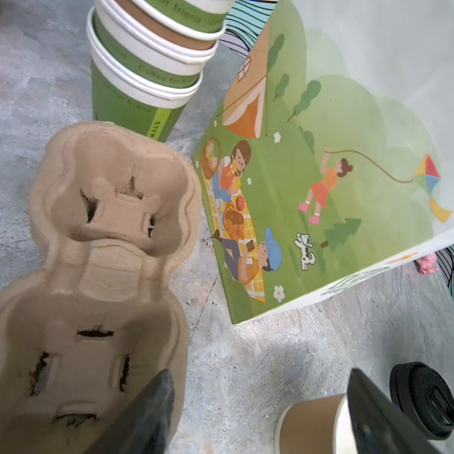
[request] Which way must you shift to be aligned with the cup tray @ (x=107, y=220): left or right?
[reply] Left
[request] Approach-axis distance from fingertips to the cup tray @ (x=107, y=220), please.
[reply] 130 millimetres
